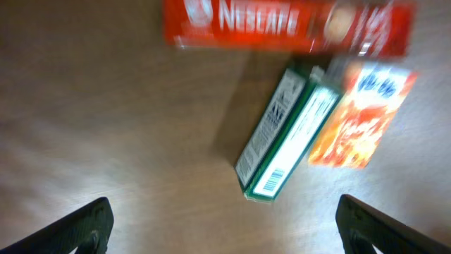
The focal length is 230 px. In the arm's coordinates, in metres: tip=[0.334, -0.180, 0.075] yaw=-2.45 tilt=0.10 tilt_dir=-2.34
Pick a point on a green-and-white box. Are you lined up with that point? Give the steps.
Green-and-white box: pixel (306, 98)
Going straight down, the gripper lands at: (213, 123)
Offset right in the image ≈ 0.053 m
Offset up in the image ≈ 0.030 m
Image right, in the arm's axes = (cos(yaw), sin(yaw)) = (cos(-2.45), sin(-2.45)) = (-0.770, -0.638)
Image up, in the arm's axes = (-sin(yaw), cos(yaw)) = (0.638, -0.770)
Move = offset right × image right + offset up × image up = 0.053 × (-0.770, -0.638) + 0.030 × (0.638, -0.770) = (-0.022, -0.057) m
New position = tip + move = (0.334, -0.180) + (-0.022, -0.057) = (0.312, -0.237) m
Distance to move = √((-0.022)² + (-0.057)²) = 0.061 m
Lined up (within 0.02 m)? 0.061 ≥ 0.02, so no
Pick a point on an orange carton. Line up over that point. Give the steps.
Orange carton: pixel (378, 83)
Going straight down, the gripper lands at: (213, 123)
Offset right in the image ≈ 0.101 m
Offset up in the image ≈ 0.036 m
Image right, in the arm's axes = (cos(yaw), sin(yaw)) = (cos(-2.45), sin(-2.45)) = (-0.770, -0.638)
Image up, in the arm's axes = (-sin(yaw), cos(yaw)) = (0.638, -0.770)
Move = offset right × image right + offset up × image up = 0.101 × (-0.770, -0.638) + 0.036 × (0.638, -0.770) = (-0.055, -0.092) m
New position = tip + move = (0.334, -0.180) + (-0.055, -0.092) = (0.279, -0.272) m
Distance to move = √((-0.055)² + (-0.092)²) = 0.107 m
Lined up before the move (within 0.02 m)? 0.107 ≥ 0.02, so no
